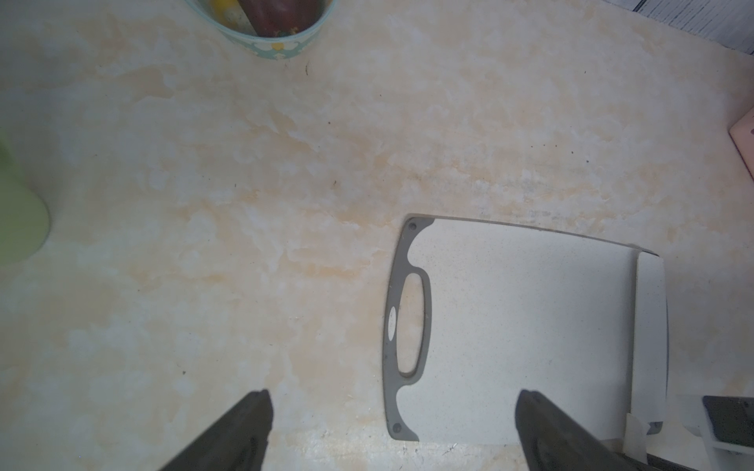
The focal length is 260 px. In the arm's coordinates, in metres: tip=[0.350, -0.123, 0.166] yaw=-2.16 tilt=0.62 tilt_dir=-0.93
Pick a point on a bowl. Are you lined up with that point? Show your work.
Bowl: at (271, 48)
Where the gripper would land if lowered straight down: (346, 322)
Gap right in the image ≈ -0.065 m
Gap up in the image ≈ 0.208 m
Image right, in the arm's axes = (cos(yaw), sin(yaw)) = (cos(-2.16), sin(-2.16)) = (-0.556, -0.831)
Image up, in the arm's axes = (-sin(yaw), cos(yaw)) = (0.831, -0.556)
Move = gap right · image right + gap up · image up = -0.065 · (-0.556, -0.831) + 0.208 · (0.831, -0.556) = (0.209, -0.062) m
Goal = tip + move = (0.350, -0.123) + (0.209, -0.062) = (0.559, -0.185) m
Distance to move = √(0.209² + (-0.062)²) = 0.218 m
Lined up (within 0.02 m)? 0.218 ≥ 0.02, so no
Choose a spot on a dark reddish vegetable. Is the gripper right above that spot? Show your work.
Dark reddish vegetable: at (279, 18)
Where the gripper would land if lowered straight down: (346, 322)
Gap right in the image ≈ -0.057 m
Gap up in the image ≈ 0.219 m
Image right, in the arm's axes = (cos(yaw), sin(yaw)) = (cos(-2.16), sin(-2.16)) = (-0.556, -0.831)
Image up, in the arm's axes = (-sin(yaw), cos(yaw)) = (0.831, -0.556)
Move = gap right · image right + gap up · image up = -0.057 · (-0.556, -0.831) + 0.219 · (0.831, -0.556) = (0.214, -0.074) m
Goal = tip + move = (0.350, -0.123) + (0.214, -0.074) = (0.564, -0.197) m
Distance to move = √(0.214² + (-0.074)²) = 0.226 m
Lined up (within 0.02 m)? 0.226 ≥ 0.02, so no
